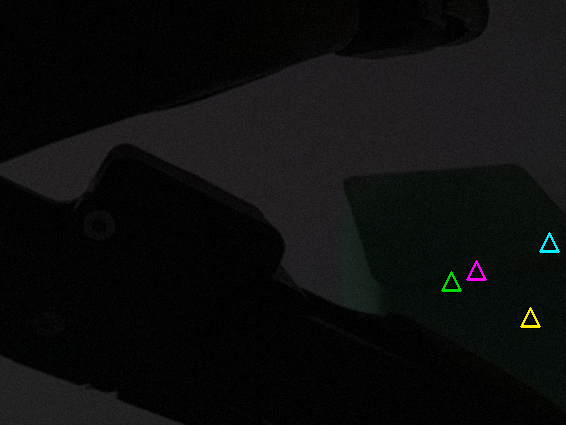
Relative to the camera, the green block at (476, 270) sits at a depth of 134 millimetres.
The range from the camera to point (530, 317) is 138 millimetres.
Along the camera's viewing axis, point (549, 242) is 139 millimetres out.
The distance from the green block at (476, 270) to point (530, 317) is 16 millimetres.
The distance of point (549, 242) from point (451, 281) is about 24 millimetres.
